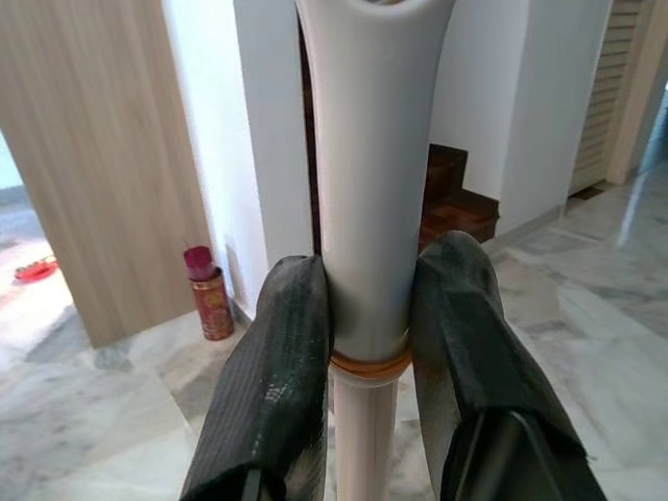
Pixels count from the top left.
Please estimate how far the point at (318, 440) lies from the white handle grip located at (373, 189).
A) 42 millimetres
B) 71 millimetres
A) 42 millimetres
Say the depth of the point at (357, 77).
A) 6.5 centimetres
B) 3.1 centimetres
A) 6.5 centimetres
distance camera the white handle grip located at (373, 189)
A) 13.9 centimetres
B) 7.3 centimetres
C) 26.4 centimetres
B) 7.3 centimetres
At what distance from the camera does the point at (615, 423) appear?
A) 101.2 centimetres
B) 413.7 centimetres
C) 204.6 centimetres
A) 101.2 centimetres
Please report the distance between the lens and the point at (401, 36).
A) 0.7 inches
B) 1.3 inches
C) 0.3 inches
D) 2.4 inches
D) 2.4 inches
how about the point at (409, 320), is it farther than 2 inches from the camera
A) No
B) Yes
B) Yes
